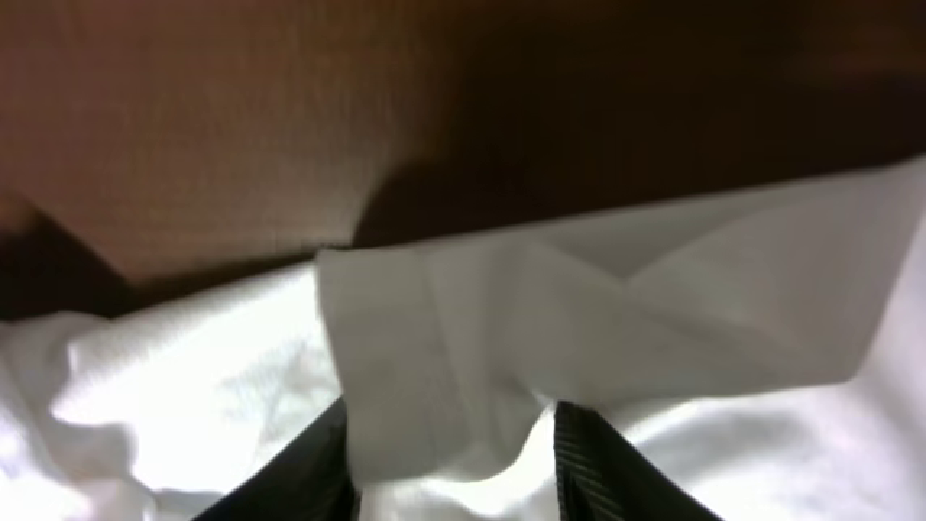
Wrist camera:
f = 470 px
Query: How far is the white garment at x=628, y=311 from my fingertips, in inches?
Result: My estimate: 2.1 inches.
